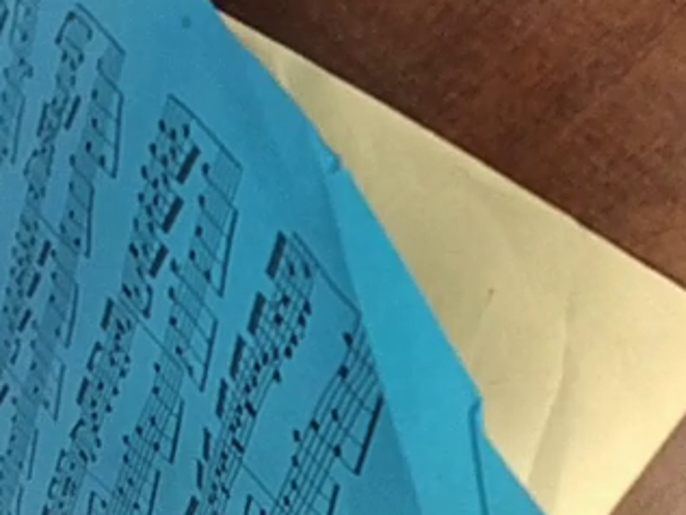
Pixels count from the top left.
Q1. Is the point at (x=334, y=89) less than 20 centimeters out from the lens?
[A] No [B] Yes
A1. [B]

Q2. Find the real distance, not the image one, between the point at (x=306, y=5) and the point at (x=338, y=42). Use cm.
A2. 1.2 centimeters

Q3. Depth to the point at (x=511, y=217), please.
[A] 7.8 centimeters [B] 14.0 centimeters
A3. [B]

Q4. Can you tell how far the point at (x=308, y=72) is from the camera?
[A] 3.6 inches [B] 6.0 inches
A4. [B]

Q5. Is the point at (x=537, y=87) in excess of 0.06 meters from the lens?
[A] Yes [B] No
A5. [A]

